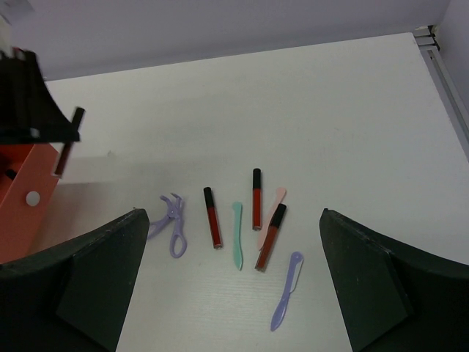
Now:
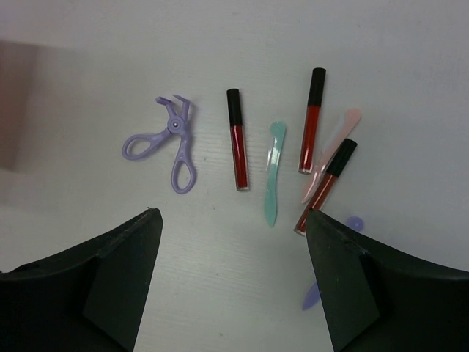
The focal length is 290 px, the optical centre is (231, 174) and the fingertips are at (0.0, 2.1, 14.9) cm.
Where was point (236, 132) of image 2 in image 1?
[210, 211]
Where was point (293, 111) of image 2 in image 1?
[245, 195]
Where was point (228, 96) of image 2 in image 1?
[204, 191]
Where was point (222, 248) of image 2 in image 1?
[207, 293]
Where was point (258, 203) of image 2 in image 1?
[229, 256]
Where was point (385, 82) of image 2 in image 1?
[297, 171]
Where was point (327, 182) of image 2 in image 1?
[272, 232]
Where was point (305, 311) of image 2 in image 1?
[274, 332]
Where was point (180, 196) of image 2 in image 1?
[176, 259]
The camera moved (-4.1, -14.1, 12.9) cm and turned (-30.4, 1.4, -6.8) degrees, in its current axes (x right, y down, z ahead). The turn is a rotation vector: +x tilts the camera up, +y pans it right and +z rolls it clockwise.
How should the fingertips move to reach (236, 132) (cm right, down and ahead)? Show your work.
Same point in image 1: (210, 211)
Lens distortion: small
Corrected for the turn = (210, 211) rotated by (30.4, -1.4, 6.8) degrees = (206, 47)
Disparity in y = 47 − 132 = -85 px
Pixels from centre = 47 − 174 = -127 px
Depth = (focal length × move down − pixels from centre × move ahead) ÷ disparity = (290 × (-14.1) − (-127) × 12.9) ÷ (-85) = (-4089 − (-1638.3)) ÷ (-85) = -2450.7 ÷ (-85) = 28.8 cm
Right of the camera = (x − centre x) × depth ÷ focal length = (236 − 231) × 28.8 ÷ 290 = 0.5 cm
Down from the camera = (y − centre y) × depth ÷ focal length = (132 − 174) × 28.8 ÷ 290 = -4.2 cm
Offset = (right, down, depth) − fingertips = (0.5, -4.2, 28.8) − (0.0, 2.1, 14.9) = (0.5, -6.3, 13.9) cm
Between the fingers? no
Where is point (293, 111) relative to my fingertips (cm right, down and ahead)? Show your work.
Same point in image 1: (245, 195)
Lens distortion: small
Corrected for the turn = (245, 195) rotated by (30.4, -1.4, 6.8) degrees = (246, 33)
Disparity in y = 33 − 111 = -78 px
Pixels from centre = 33 − 174 = -141 px
Depth = (focal length × move down − pixels from centre × move ahead) ÷ disparity = (290 × (-14.1) − (-141) × 12.9) ÷ (-78) = (-4089 − (-1818.9)) ÷ (-78) = -2270.1 ÷ (-78) = 29.1 cm
Right of the camera = (x − centre x) × depth ÷ focal length = (293 − 231) × 29.1 ÷ 290 = 6.2 cm
Down from the camera = (y − centre y) × depth ÷ focal length = (111 − 174) × 29.1 ÷ 290 = -6.3 cm
Offset = (right, down, depth) − fingertips = (6.2, -6.3, 29.1) − (0.0, 2.1, 14.9) = (6.2, -8.4, 14.2) cm
Between the fingers? no
